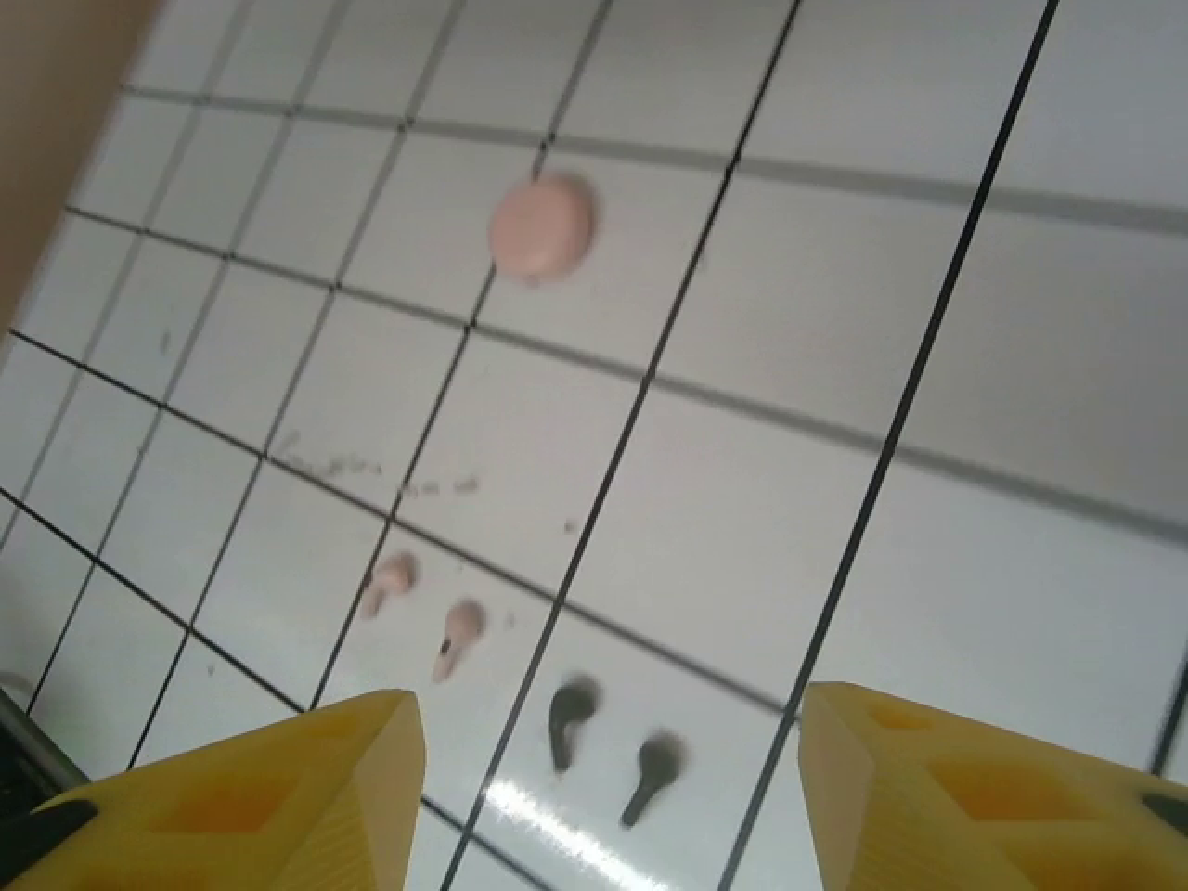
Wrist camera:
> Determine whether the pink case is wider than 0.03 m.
Yep.
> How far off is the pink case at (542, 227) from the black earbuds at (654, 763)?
0.231 m.
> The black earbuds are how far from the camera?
0.271 m.
